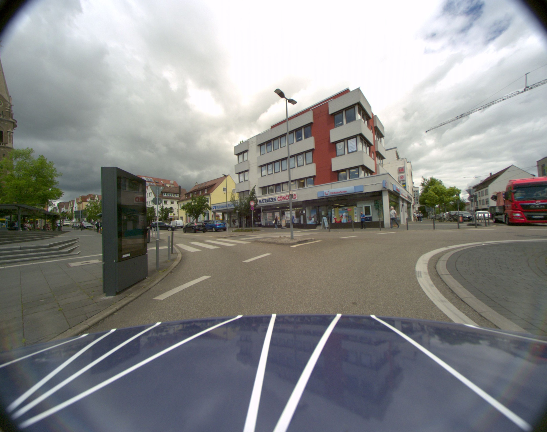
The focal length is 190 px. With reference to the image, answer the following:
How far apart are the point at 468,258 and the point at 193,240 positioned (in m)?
15.8

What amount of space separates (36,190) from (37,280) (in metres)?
57.1

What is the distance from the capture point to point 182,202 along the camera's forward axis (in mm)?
54745

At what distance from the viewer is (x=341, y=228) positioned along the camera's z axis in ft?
67.0

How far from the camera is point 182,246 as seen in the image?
1266 cm

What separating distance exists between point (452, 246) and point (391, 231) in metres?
6.12

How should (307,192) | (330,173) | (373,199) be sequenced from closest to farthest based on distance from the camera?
(373,199) < (307,192) < (330,173)

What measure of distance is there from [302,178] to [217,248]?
18.8m

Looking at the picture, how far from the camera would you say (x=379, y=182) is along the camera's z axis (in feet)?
58.3

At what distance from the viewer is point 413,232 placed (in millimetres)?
13584

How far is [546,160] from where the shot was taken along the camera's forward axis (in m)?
34.7

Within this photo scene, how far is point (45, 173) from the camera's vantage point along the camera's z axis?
4176 cm

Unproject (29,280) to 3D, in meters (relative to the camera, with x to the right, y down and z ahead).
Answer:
(-7.17, 1.83, 5.61)

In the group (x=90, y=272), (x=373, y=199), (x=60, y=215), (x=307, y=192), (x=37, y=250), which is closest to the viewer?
(x=90, y=272)

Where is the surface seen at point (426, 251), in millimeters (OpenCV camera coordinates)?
(6087, 1333, 7675)

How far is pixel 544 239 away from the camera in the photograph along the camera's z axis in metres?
9.05

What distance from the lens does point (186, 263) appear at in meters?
7.52

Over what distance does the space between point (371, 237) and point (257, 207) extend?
18.7 metres

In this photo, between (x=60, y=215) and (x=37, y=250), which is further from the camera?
(x=60, y=215)

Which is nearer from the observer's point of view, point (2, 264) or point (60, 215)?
point (2, 264)

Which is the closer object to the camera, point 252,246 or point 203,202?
point 252,246

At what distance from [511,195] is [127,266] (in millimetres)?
25075

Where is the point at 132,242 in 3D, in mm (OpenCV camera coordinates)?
(-10730, 1814, 14549)
